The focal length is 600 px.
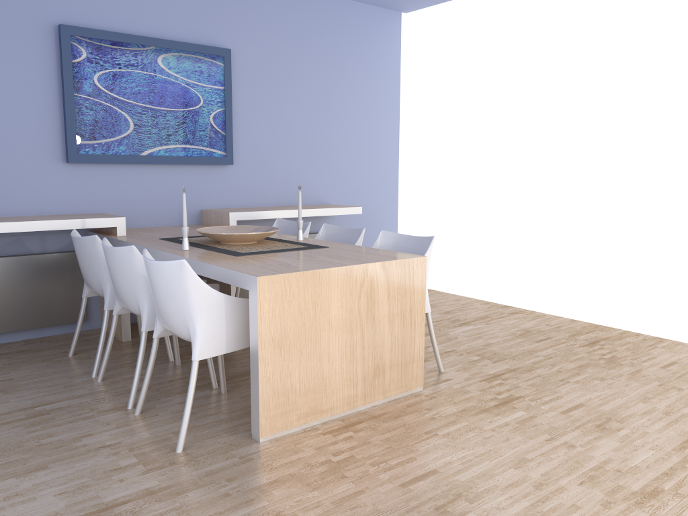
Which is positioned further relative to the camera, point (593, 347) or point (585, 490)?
point (593, 347)

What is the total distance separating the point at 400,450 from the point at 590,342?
216 cm

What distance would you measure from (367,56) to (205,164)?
1.99 meters

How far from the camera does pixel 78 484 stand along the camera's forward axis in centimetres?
219

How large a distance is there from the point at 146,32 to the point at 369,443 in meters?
3.40

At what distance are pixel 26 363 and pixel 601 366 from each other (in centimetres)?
344

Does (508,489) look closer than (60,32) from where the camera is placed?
Yes

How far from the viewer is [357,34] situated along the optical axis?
5544 mm

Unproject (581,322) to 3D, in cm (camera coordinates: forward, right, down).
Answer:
(462, 184, 50)

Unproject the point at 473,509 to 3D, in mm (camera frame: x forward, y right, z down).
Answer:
(2045, 444, 864)

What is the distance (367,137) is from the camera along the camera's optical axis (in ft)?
18.9

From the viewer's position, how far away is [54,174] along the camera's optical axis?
406 cm

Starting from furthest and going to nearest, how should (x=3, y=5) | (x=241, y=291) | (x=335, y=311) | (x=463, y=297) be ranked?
(x=463, y=297), (x=241, y=291), (x=3, y=5), (x=335, y=311)

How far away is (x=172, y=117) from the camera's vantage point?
446cm

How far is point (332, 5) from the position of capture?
5.33 m

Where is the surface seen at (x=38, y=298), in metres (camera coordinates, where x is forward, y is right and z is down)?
(4.01, -2.06, 0.27)

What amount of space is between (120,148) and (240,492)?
292 cm

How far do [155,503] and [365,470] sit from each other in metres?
0.77

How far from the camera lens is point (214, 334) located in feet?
8.25

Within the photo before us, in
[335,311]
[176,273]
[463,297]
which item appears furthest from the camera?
[463,297]

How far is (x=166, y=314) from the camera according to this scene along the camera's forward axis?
8.42 feet

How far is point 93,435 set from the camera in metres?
2.60
